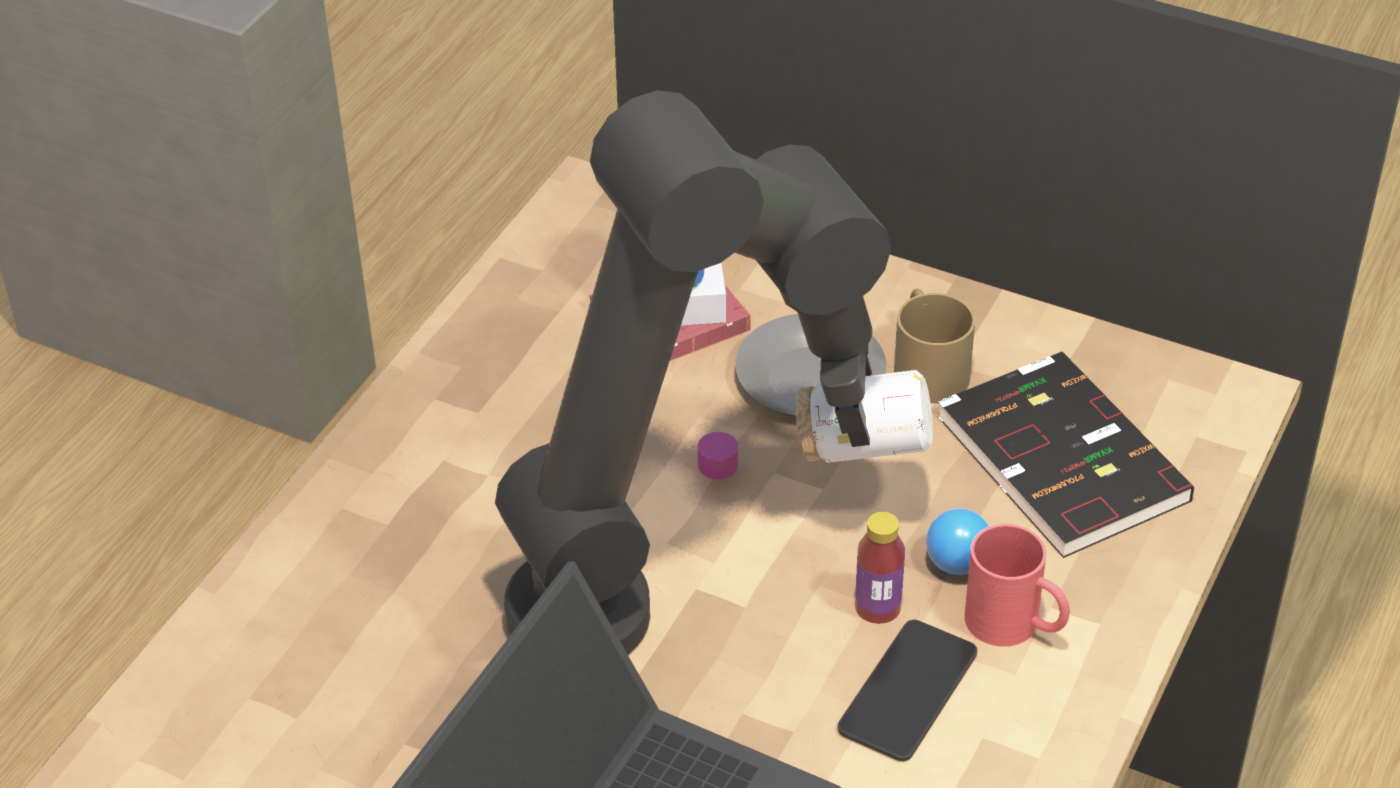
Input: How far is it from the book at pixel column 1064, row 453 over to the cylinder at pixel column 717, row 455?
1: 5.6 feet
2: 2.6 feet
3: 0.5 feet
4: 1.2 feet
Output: 4: 1.2 feet
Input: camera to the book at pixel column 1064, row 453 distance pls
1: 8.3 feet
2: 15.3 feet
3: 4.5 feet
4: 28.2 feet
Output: 1: 8.3 feet
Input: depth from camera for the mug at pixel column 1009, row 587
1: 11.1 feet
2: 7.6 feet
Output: 2: 7.6 feet
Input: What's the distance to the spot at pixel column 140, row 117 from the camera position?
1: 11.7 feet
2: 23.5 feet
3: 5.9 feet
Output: 1: 11.7 feet
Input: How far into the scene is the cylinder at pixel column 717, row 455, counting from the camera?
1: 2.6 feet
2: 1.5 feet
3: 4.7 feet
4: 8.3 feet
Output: 4: 8.3 feet
